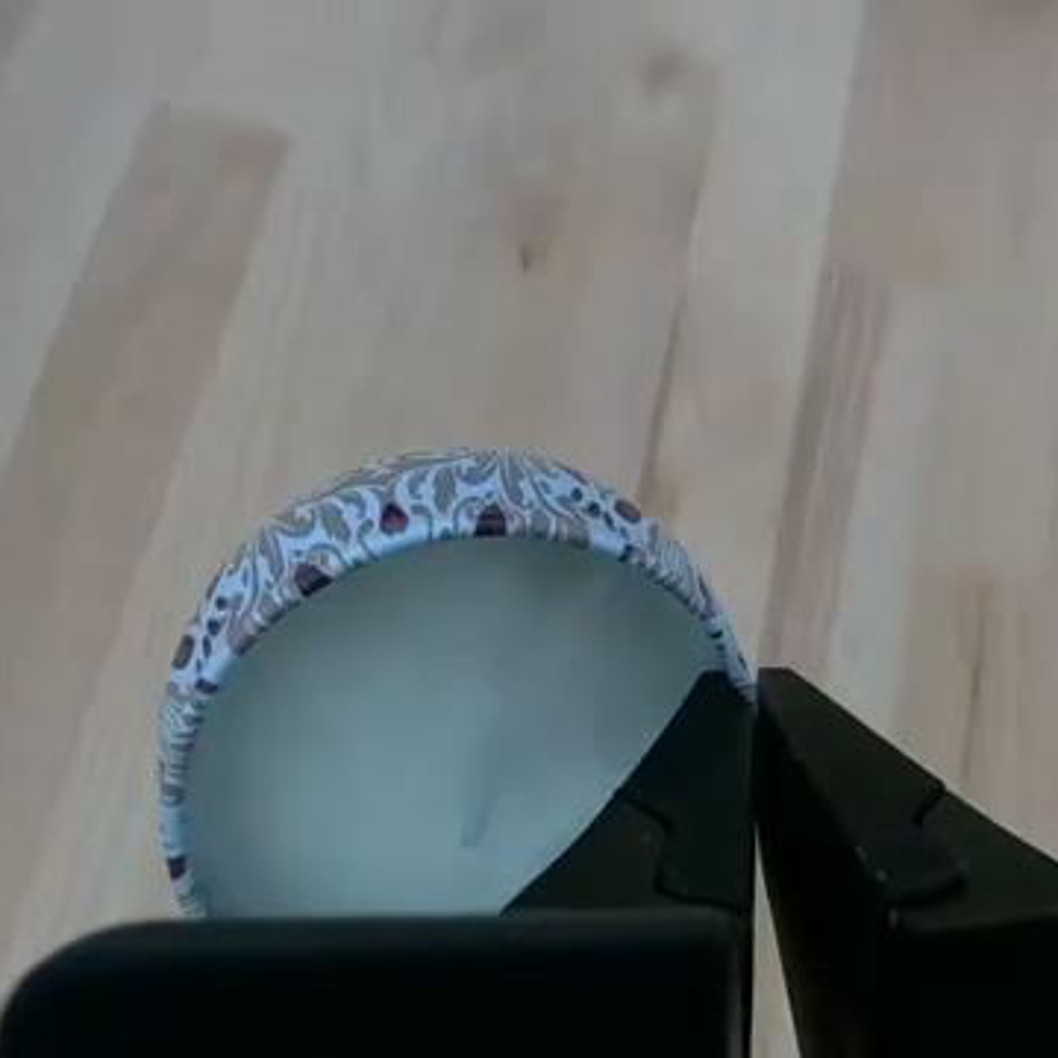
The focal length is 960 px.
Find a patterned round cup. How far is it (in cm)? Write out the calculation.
Pixel: (480, 621)
Endpoints: (177, 892), (631, 505)
Size in pixels = √((631 - 177)² + (892 - 505)²) = 597 px
Real size ≈ 6.0 cm
Distance from the camera = focal length × real size / size in pixels = 960 × 6.0 / 597 = 9.6 cm
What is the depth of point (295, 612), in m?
0.10
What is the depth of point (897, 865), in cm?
6.3
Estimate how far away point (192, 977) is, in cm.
3.6
